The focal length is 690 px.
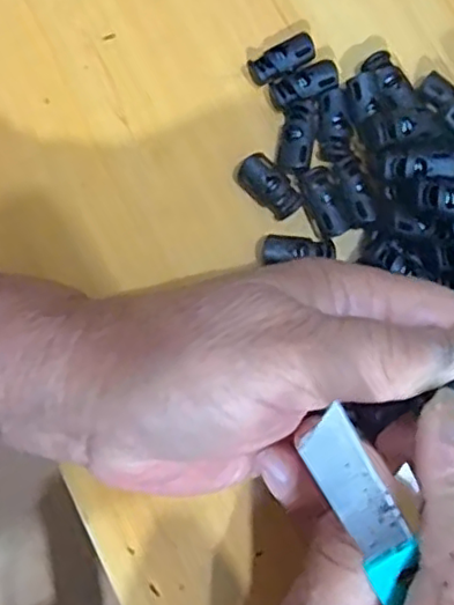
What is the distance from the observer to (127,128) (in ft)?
0.883

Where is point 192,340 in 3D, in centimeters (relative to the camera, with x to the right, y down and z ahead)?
(-0.9, 1.0, 18.3)

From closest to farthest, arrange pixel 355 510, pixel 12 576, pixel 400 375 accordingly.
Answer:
pixel 355 510, pixel 400 375, pixel 12 576

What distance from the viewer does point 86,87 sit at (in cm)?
27.1

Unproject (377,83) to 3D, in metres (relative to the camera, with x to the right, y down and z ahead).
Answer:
(0.059, -0.086, 0.262)

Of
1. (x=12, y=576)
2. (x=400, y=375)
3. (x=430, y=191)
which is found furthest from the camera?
(x=12, y=576)

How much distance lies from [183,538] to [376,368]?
0.370 feet

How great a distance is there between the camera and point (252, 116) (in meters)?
0.269

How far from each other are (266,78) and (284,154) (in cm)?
3.3

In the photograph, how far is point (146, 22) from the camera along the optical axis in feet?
0.895

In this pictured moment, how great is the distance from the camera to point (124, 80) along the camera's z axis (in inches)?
10.70

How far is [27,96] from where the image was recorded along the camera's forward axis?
27.0 cm

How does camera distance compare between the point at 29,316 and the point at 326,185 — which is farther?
the point at 326,185

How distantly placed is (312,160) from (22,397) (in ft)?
0.453

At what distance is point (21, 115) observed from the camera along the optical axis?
0.269m

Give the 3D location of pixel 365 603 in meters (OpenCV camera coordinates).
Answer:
(0.035, 0.075, 0.182)

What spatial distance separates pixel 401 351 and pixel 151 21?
6.81 inches

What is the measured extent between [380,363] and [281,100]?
125mm

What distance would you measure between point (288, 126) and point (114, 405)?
135mm

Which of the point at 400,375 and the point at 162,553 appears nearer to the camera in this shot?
the point at 400,375

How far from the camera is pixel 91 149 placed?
26.8 centimetres

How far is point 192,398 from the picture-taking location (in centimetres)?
18.0

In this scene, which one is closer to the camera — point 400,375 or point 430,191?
point 400,375
